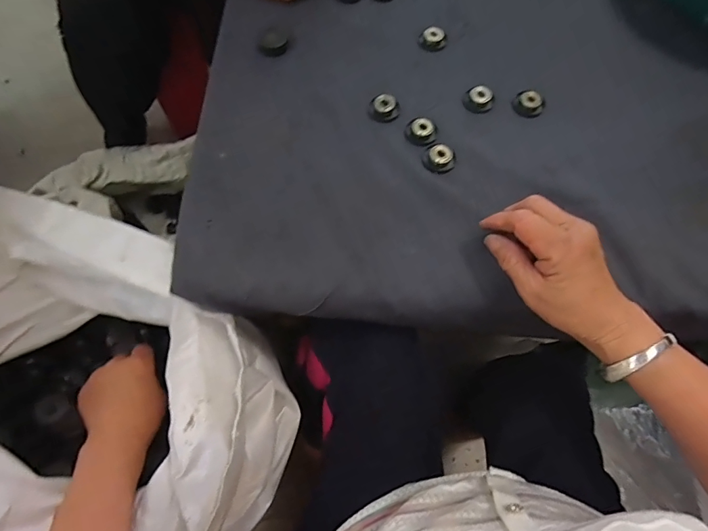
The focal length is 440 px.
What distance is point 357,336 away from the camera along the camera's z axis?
436mm

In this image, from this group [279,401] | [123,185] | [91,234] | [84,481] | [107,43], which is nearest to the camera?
[84,481]

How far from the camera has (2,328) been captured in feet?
1.566

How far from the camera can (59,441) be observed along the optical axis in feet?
1.586

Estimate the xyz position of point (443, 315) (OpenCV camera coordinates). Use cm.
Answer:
(7.9, 4.4, 38.6)

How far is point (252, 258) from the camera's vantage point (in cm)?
39.1

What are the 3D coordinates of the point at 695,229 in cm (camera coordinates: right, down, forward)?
(32.8, -3.5, 42.0)

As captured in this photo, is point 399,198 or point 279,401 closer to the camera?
point 399,198

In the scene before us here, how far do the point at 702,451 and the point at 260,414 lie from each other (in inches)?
14.38

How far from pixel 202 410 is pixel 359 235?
0.674ft

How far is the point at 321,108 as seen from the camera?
18.08 inches

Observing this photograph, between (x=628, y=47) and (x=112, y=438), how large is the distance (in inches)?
27.52

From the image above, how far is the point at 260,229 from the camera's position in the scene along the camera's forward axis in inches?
15.79

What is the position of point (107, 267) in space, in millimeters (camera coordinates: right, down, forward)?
(-241, 2, 428)

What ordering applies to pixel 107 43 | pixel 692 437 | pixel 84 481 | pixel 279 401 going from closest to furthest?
pixel 692 437
pixel 84 481
pixel 279 401
pixel 107 43

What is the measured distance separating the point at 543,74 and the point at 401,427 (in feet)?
1.356

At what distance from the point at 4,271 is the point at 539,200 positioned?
1.854 feet

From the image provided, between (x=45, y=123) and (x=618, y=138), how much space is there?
126.8 cm

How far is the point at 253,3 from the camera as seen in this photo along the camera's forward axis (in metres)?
0.541

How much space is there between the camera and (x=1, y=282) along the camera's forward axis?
0.486 meters

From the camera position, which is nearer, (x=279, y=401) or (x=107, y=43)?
(x=279, y=401)

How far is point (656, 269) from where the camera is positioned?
392 millimetres
